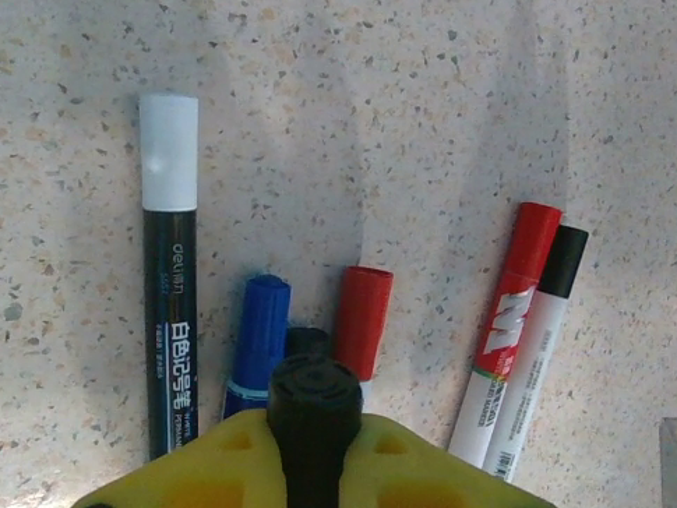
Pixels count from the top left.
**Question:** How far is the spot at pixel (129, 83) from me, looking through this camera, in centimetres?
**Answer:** Maybe 14.4 centimetres.

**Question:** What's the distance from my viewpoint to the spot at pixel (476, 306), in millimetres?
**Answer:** The camera is 237 millimetres from the spot at pixel (476, 306).

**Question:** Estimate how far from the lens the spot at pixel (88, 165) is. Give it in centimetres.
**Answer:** The camera is 14.3 centimetres from the spot at pixel (88, 165).

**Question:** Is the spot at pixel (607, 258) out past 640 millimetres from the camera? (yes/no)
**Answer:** No

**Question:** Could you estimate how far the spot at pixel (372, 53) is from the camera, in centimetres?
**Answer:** That's 18.4 centimetres.

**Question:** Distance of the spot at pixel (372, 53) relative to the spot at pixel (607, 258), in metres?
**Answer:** Estimated: 0.173 metres.

